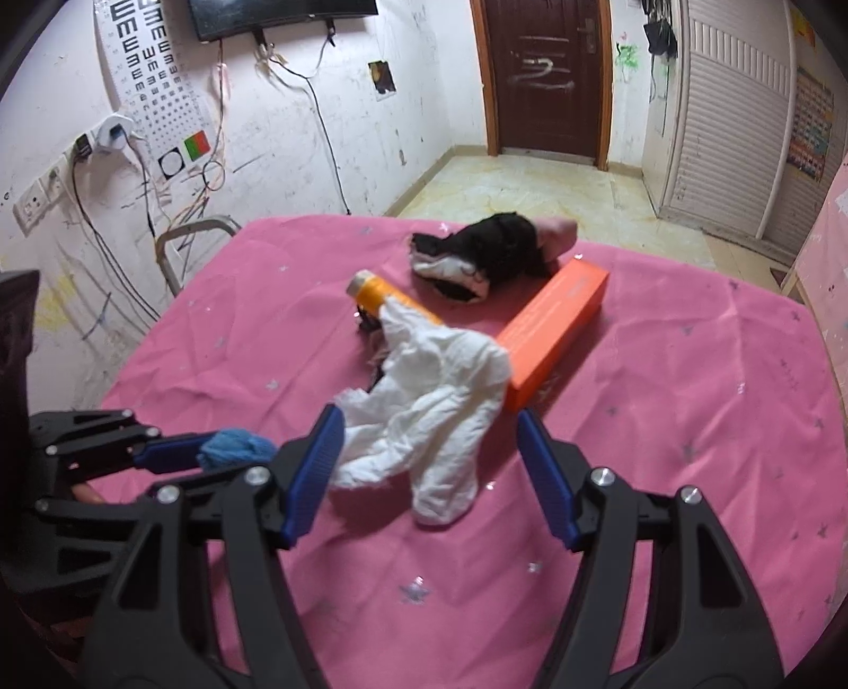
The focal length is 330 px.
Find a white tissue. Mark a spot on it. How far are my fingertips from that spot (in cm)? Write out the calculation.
Where the fingertips would meet: at (432, 424), depth ≈ 12.9 cm
White tissue: at (425, 420), depth ≈ 11.2 cm
Forward = object depth - fingertip depth = 11.2 - 12.9 = -1.7 cm
Right of the fingertips ≈ -0.3 cm
Down from the fingertips ≈ -0.7 cm
Total distance = sqrt(forward^2 + right^2 + down^2) = sqrt((-1.7)^2 + (-0.3)^2 + (-0.7)^2) = 1.9 cm
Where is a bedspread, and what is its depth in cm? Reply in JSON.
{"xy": [699, 376], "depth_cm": 13.0}
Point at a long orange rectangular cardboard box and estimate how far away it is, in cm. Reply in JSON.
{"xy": [557, 314], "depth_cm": 14.2}
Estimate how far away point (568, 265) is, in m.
0.16
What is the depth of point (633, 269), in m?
0.19
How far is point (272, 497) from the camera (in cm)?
7.1
